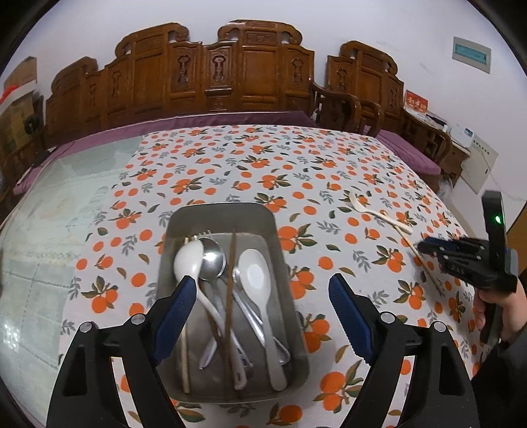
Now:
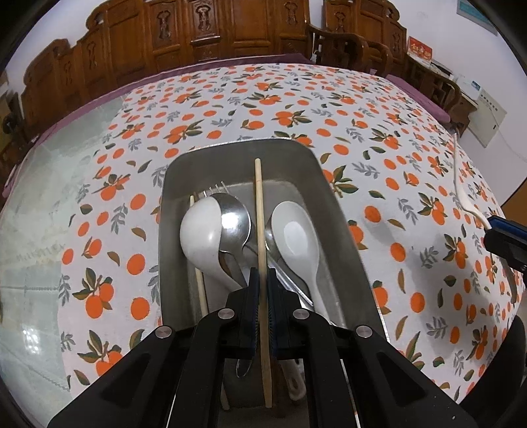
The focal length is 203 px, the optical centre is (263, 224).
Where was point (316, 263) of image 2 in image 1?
[267, 297]
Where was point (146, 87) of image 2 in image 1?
[161, 133]
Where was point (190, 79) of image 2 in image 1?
[198, 134]
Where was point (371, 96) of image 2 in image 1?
[353, 158]
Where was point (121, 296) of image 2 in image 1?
[123, 300]
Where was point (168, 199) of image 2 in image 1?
[169, 237]
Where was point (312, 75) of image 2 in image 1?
[303, 138]
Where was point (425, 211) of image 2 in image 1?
[380, 261]
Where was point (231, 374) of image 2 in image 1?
[195, 366]
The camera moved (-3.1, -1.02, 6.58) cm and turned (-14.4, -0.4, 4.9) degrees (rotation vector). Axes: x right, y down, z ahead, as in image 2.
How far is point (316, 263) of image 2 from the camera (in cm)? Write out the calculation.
Same point in image 1: (267, 297)
Lens distortion: small
Corrected for the turn = (267, 297) rotated by (14.4, 0.4, -4.9) degrees = (272, 243)
Parallax in x = 272 − 316 = -44 px
Pixels from centre = 272 − 263 = 9 px
Depth = (focal length × move right − pixels from centre × move ahead) / parallax = (203 × (-3.1) − 9 × 6.58) / (-44) = (-629.3 − 59.22) / (-44) = -688.52 / (-44) = 15.6 cm
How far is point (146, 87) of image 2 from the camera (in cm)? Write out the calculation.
Same point in image 1: (161, 133)
Lens distortion: too large to triangulate
Depth ≈ 38.5 cm
